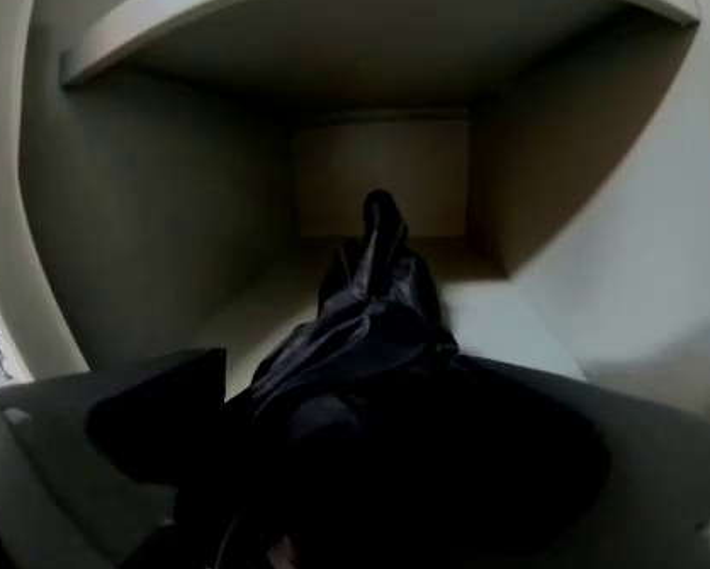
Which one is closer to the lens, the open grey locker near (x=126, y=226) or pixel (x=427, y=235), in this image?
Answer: the open grey locker near (x=126, y=226)
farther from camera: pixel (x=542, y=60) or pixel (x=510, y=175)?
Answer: pixel (x=510, y=175)
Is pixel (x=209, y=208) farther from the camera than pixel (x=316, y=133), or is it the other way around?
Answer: pixel (x=316, y=133)
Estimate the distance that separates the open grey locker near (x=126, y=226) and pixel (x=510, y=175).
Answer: around 0.336 metres
